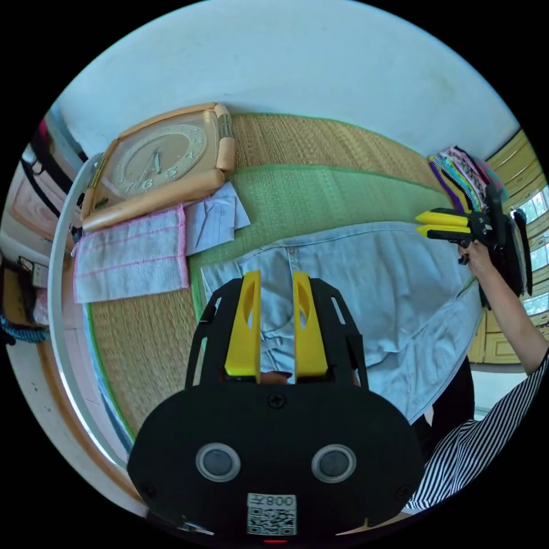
For the log: distance between pixel 229,205 and the wooden clock at pixel 157,163?
Answer: Roughly 220 millimetres
The jeans at pixel 366,286 are how far from the camera?
Answer: Roughly 290 millimetres
In terms of distance to the camera, which is greater: pixel 178,233 or the woven mat at pixel 320,194?
Answer: The woven mat at pixel 320,194
Could you estimate how far pixel 160,339 is from the camera?
Answer: Roughly 220 millimetres
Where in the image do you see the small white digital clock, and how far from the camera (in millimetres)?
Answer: Small white digital clock not visible
